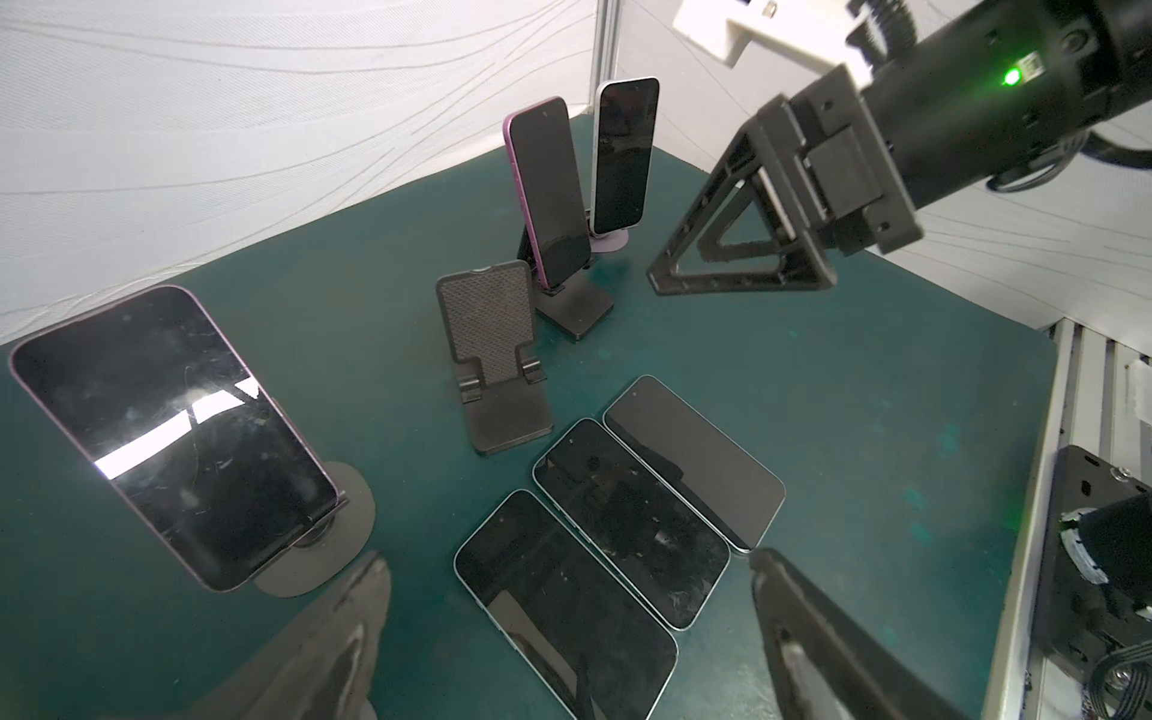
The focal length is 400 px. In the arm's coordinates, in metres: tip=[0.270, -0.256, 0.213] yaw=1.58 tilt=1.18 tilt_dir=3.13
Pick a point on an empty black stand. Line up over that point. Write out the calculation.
Empty black stand: at (492, 348)
Going straight down, the gripper lands at: (544, 667)
Error right in the image ~ -0.048 m
Error up in the image ~ 0.181 m
Image right, in the arm's axes = (cos(yaw), sin(yaw)) = (cos(1.58), sin(1.58)) = (-0.009, 1.000)
Image up, in the arm's axes = (-sin(yaw), cos(yaw)) = (-1.000, -0.009)
Move = error right * image right + error up * image up = -0.048 * (-0.009, 1.000) + 0.181 * (-1.000, -0.009) = (-0.181, -0.050) m
Goal = tip + move = (0.270, -0.256) + (-0.181, -0.050) = (0.089, -0.306) m
Length of the move = sqrt((-0.181)**2 + (-0.050)**2) = 0.188 m
Lined up already (within 0.02 m)? 0.188 >= 0.02, so no
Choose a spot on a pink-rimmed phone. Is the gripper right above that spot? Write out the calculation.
Pink-rimmed phone: at (548, 186)
Going straight down, the gripper lands at: (544, 667)
Error right in the image ~ -0.010 m
Error up in the image ~ 0.307 m
Image right, in the arm's axes = (cos(yaw), sin(yaw)) = (cos(1.58), sin(1.58)) = (-0.009, 1.000)
Image up, in the arm's axes = (-sin(yaw), cos(yaw)) = (-1.000, -0.009)
Move = error right * image right + error up * image up = -0.010 * (-0.009, 1.000) + 0.307 * (-1.000, -0.009) = (-0.307, -0.013) m
Goal = tip + move = (0.270, -0.256) + (-0.307, -0.013) = (-0.037, -0.269) m
Length of the move = sqrt((-0.307)**2 + (-0.013)**2) = 0.307 m
Lined up (within 0.02 m)? 0.307 >= 0.02, so no
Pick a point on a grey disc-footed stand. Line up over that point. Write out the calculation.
Grey disc-footed stand: at (353, 524)
Going straight down, the gripper lands at: (544, 667)
Error right in the image ~ -0.141 m
Error up in the image ~ 0.078 m
Image right, in the arm's axes = (cos(yaw), sin(yaw)) = (cos(1.58), sin(1.58)) = (-0.009, 1.000)
Image up, in the arm's axes = (-sin(yaw), cos(yaw)) = (-1.000, -0.009)
Move = error right * image right + error up * image up = -0.141 * (-0.009, 1.000) + 0.078 * (-1.000, -0.009) = (-0.077, -0.142) m
Goal = tip + move = (0.270, -0.256) + (-0.077, -0.142) = (0.193, -0.398) m
Length of the move = sqrt((-0.077)**2 + (-0.142)**2) = 0.162 m
Lined up already (within 0.02 m)? 0.162 >= 0.02, so no
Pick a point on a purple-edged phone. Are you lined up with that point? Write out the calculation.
Purple-edged phone: at (168, 429)
Going straight down, the gripper lands at: (544, 667)
Error right in the image ~ -0.197 m
Error up in the image ~ 0.082 m
Image right, in the arm's axes = (cos(yaw), sin(yaw)) = (cos(1.58), sin(1.58)) = (-0.009, 1.000)
Image up, in the arm's axes = (-sin(yaw), cos(yaw)) = (-1.000, -0.009)
Move = error right * image right + error up * image up = -0.197 * (-0.009, 1.000) + 0.082 * (-1.000, -0.009) = (-0.080, -0.198) m
Goal = tip + move = (0.270, -0.256) + (-0.080, -0.198) = (0.190, -0.454) m
Length of the move = sqrt((-0.080)**2 + (-0.198)**2) = 0.214 m
Lined up (within 0.02 m)? 0.214 >= 0.02, so no
